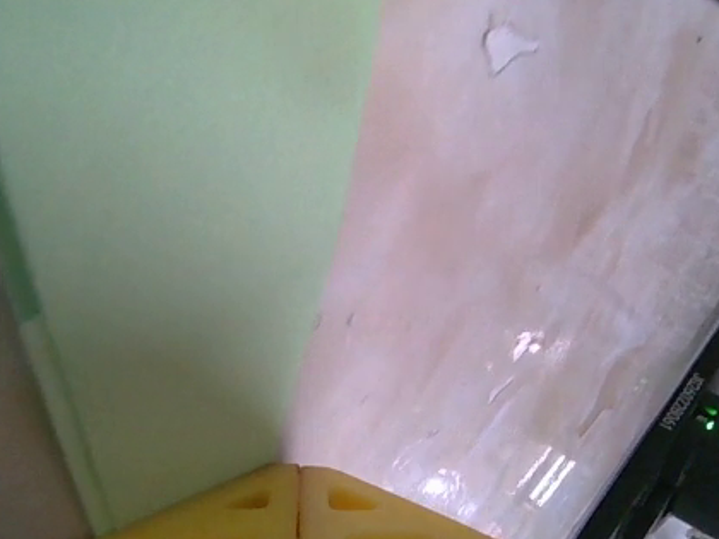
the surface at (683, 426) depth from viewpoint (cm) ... 34.1
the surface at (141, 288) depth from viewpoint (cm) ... 6.2
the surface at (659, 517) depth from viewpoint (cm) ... 33.8
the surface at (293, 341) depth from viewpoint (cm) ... 8.4
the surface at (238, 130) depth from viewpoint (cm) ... 6.4
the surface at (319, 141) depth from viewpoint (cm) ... 7.4
